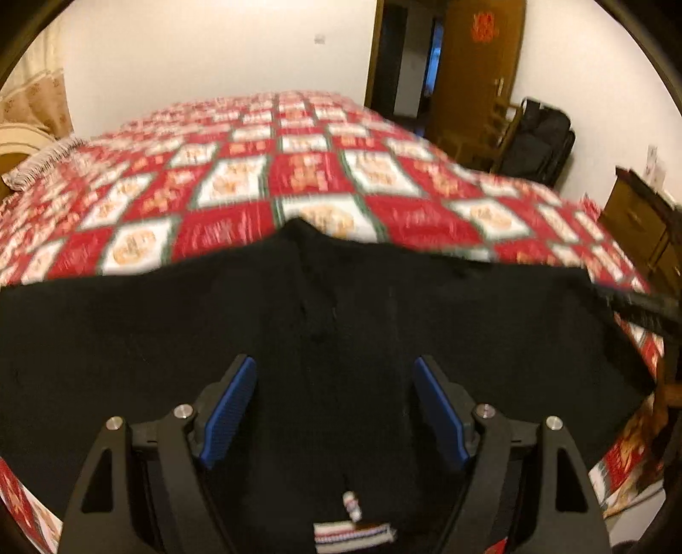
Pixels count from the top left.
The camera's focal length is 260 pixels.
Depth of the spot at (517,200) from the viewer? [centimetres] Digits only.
30.3
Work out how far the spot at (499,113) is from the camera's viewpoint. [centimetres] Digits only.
136.3
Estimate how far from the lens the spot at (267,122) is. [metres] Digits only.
0.516
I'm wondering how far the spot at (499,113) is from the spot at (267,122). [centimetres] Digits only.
193.8
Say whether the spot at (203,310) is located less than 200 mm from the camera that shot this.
yes
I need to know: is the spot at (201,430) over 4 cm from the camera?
yes
